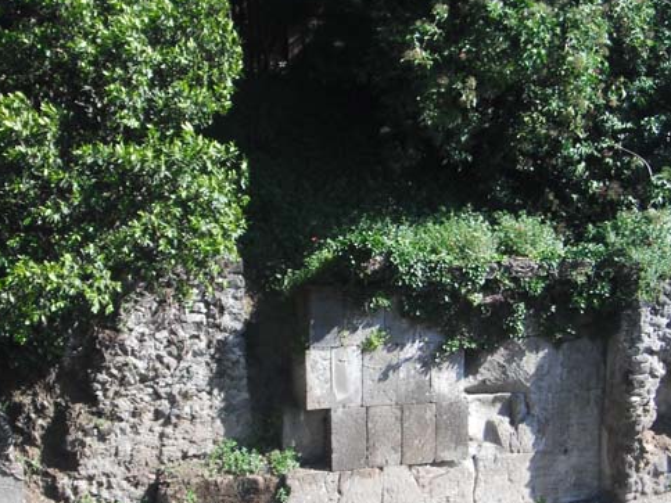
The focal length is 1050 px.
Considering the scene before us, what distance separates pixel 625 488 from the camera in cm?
1033

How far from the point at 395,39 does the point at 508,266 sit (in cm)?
238

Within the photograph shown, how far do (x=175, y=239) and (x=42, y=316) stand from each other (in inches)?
46.6

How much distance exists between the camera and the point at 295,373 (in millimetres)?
9375

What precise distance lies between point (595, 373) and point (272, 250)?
344cm

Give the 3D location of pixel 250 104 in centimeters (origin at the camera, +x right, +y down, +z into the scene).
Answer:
(-97, -165, 1190)

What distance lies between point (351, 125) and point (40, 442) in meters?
5.14

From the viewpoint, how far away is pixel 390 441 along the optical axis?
946 cm

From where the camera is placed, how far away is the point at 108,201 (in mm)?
7611

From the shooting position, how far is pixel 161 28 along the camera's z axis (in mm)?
7891

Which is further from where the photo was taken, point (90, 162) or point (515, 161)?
point (515, 161)

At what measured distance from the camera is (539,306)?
9991 mm

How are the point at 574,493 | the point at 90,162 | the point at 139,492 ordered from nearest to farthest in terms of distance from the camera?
the point at 90,162 < the point at 139,492 < the point at 574,493

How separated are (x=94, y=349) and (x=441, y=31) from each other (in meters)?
4.36

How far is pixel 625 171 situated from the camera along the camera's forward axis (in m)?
11.2

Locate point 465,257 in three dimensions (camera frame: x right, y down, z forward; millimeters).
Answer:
(1170, 57, 9587)

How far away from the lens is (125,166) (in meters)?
7.50

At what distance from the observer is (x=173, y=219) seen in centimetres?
784

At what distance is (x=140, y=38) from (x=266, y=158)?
3472 millimetres

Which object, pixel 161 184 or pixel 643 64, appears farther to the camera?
pixel 643 64

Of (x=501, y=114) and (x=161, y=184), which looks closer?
(x=161, y=184)

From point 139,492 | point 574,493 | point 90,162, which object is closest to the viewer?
point 90,162

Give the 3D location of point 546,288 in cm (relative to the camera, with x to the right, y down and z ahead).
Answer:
(198, 36, 996)
